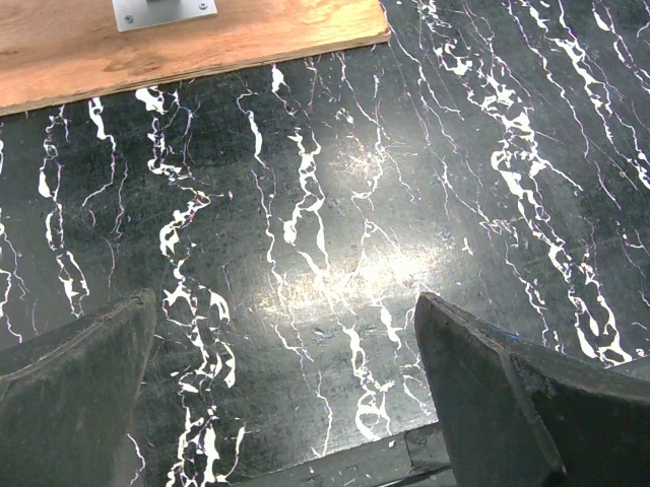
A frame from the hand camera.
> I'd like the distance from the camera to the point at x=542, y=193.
Approximately 43.3 centimetres
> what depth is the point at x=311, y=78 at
Approximately 44.3 centimetres
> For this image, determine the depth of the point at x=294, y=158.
Approximately 41.3 centimetres
